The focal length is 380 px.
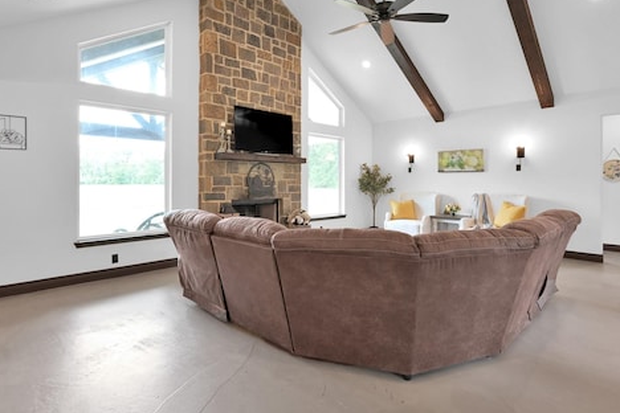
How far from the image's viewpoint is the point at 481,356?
8.52 ft

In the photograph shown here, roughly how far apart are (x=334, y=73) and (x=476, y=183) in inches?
137

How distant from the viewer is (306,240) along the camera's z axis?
2274 mm

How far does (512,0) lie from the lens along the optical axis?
463 centimetres

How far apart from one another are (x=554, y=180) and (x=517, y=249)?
4.80 m

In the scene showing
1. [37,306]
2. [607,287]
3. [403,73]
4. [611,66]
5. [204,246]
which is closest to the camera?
[204,246]

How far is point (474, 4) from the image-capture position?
16.6 ft

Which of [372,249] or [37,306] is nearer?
[372,249]

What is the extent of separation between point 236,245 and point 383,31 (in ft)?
9.57

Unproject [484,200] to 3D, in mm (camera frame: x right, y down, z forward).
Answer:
(3040, -126, 6656)

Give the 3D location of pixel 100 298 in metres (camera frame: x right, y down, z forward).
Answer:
(-2.17, 0.94, 3.90)

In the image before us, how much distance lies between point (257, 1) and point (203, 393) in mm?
5893

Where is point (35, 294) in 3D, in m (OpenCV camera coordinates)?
(-2.91, 0.92, 3.98)

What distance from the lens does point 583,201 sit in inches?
232

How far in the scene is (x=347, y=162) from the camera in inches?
315

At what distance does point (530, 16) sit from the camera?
16.0 ft

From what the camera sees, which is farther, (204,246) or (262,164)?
(262,164)

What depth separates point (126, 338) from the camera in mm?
2959

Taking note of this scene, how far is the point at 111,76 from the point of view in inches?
183

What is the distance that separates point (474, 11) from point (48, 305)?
20.6 feet

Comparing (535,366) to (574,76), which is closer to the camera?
(535,366)

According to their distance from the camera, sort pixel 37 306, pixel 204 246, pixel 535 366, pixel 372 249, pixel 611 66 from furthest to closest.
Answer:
pixel 611 66
pixel 37 306
pixel 204 246
pixel 535 366
pixel 372 249

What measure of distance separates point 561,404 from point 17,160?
5.03 metres
